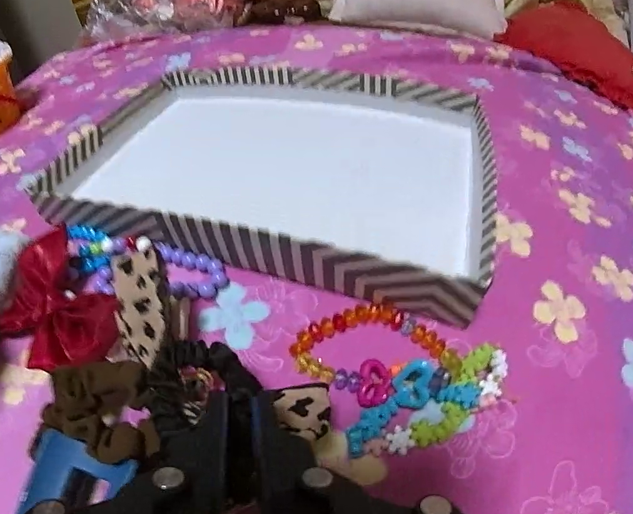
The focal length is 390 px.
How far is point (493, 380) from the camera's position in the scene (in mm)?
159

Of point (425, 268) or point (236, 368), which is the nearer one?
point (236, 368)

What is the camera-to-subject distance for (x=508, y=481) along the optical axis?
134 millimetres

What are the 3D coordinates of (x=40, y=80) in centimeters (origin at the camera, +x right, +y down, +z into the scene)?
(-52.6, -38.7, 56.8)

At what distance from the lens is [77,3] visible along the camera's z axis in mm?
1022

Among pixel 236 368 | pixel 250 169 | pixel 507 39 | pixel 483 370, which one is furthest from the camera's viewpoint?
pixel 507 39

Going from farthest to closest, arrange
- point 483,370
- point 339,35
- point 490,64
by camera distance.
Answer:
point 339,35 → point 490,64 → point 483,370

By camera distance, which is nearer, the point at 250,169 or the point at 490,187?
the point at 490,187

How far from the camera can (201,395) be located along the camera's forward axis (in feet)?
0.44

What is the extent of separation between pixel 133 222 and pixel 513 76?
529 mm

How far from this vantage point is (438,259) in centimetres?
22.0

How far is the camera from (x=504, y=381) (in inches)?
6.57

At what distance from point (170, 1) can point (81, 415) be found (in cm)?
102.0

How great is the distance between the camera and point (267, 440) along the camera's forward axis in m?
0.08

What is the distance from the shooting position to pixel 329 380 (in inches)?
6.65

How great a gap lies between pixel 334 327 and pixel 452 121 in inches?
9.62

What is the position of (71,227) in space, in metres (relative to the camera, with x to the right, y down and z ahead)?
(-0.183, -0.028, 0.247)

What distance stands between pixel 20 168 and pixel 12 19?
1.57 metres

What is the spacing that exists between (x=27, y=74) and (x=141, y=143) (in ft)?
5.30

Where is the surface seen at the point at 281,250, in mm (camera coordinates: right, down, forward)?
(-17, -3, 190)

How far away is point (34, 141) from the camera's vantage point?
395 millimetres

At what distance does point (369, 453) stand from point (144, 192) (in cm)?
24.6

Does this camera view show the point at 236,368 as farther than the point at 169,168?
No
